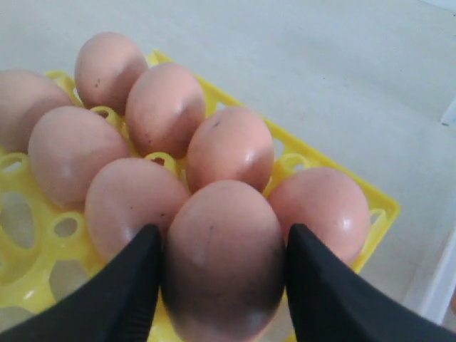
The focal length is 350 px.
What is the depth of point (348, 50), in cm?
33.6
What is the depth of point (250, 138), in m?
0.16
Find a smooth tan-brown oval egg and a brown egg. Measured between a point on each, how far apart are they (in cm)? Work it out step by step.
Smooth tan-brown oval egg: at (73, 142), depth ~ 15.0 cm
Brown egg: at (222, 288), depth ~ 9.8 cm
Offset in the image plane ~ 7.7 cm
Depth offset = 15.0 - 9.8 = 5.2 cm
Distance = sqrt(offset in the image plane**2 + depth offset**2) = sqrt(7.7**2 + 5.2**2) = 9.3 cm
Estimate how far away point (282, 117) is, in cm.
26.8
